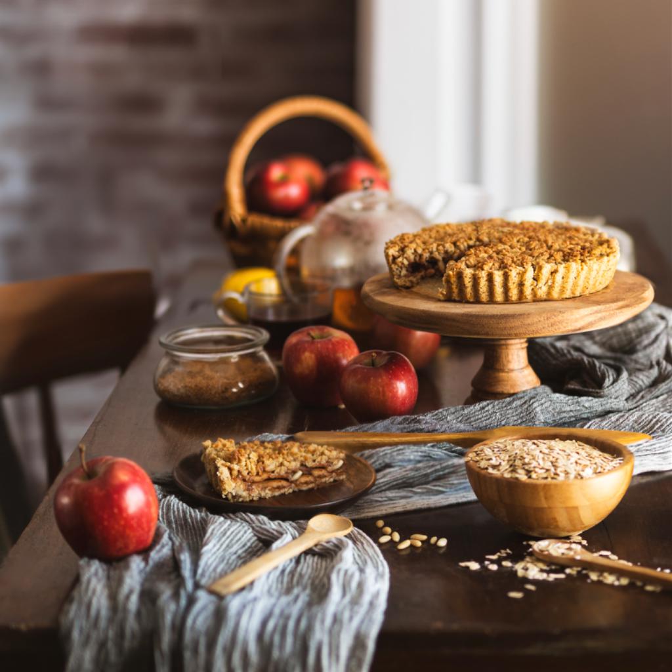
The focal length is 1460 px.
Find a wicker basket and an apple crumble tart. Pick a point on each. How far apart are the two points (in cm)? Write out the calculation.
Wicker basket: at (233, 205), depth ≈ 198.9 cm
Apple crumble tart: at (504, 259), depth ≈ 138.2 cm
Offset across the image ≈ 31.7 cm
Depth offset = 198.9 - 138.2 = 60.7 cm
Distance = sqrt(offset across the image^2 + depth offset^2) = sqrt(31.7^2 + 60.7^2) = 68.5 cm
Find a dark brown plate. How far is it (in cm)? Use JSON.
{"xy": [279, 503], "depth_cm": 118.3}
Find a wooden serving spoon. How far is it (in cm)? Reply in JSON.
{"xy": [455, 438], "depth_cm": 128.9}
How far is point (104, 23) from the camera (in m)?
2.784
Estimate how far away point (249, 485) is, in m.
1.196
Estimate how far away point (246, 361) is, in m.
1.450
